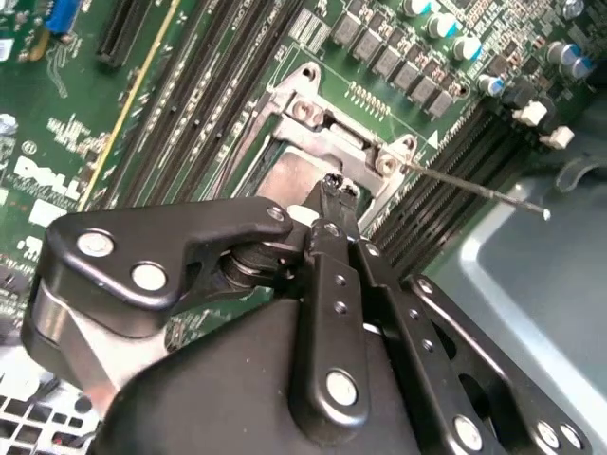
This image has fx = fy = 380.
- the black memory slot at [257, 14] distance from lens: 5.5 in
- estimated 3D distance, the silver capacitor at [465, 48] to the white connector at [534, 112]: 1.6 in
